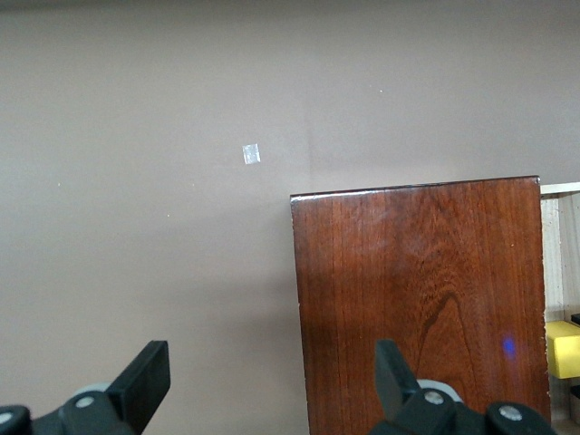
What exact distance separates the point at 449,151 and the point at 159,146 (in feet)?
1.54

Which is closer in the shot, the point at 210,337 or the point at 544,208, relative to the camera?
the point at 544,208

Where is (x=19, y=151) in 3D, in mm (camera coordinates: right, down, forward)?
(-444, -113, 565)

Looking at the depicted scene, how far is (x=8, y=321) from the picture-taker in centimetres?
57.8

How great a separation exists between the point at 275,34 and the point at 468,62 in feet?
1.02

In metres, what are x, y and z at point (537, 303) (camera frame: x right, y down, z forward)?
(0.256, 0.085, 0.363)

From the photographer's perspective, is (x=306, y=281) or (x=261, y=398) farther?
(x=261, y=398)

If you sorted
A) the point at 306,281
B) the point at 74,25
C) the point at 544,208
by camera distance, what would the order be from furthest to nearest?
the point at 74,25
the point at 544,208
the point at 306,281

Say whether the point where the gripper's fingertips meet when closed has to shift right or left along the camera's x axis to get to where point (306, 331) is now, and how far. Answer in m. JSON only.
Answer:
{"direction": "right", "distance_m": 0.025}

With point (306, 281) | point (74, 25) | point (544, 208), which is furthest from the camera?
point (74, 25)

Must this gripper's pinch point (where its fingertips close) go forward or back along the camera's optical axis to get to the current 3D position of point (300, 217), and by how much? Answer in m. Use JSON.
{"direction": "forward", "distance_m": 0.195}

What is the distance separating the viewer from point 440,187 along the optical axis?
0.36 m

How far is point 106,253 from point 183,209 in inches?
5.78

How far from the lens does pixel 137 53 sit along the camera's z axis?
1.829ft

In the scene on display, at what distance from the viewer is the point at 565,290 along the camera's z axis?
453mm

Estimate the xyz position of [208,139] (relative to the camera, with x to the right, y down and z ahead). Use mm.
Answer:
(-135, -132, 564)

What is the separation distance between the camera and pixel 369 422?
0.37m

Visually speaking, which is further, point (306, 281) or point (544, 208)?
point (544, 208)

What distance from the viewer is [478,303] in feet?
1.19

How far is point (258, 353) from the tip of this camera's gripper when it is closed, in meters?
0.45

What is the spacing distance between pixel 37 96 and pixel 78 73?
0.08 m

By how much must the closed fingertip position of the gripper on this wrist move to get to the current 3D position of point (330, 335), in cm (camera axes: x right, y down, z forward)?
(4.9, 5.7, 20.0)

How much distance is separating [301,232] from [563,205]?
35.3cm

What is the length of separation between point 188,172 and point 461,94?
457 millimetres

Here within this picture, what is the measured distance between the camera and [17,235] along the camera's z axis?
1.875 ft

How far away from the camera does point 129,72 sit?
559 millimetres

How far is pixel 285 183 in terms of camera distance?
0.57 metres
